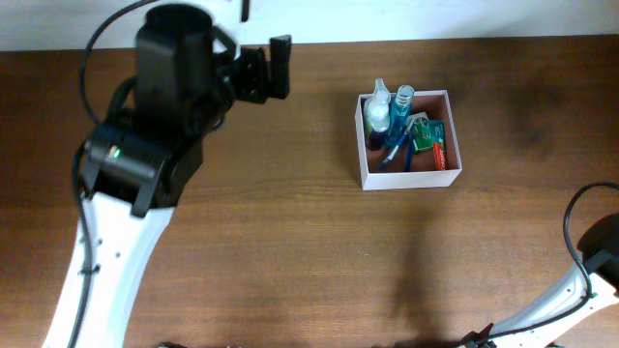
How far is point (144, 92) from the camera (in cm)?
38.5
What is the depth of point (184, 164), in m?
0.39
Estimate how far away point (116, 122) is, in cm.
38.1
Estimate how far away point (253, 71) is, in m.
0.49
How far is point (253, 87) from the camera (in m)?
0.50
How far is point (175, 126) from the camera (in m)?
0.40
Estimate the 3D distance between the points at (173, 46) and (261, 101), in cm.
17.2
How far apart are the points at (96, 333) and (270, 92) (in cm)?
30.8
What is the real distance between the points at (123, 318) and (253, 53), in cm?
29.0
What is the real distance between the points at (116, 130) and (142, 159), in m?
0.04
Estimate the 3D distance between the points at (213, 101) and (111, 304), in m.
0.21
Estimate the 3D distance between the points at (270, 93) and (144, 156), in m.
0.20
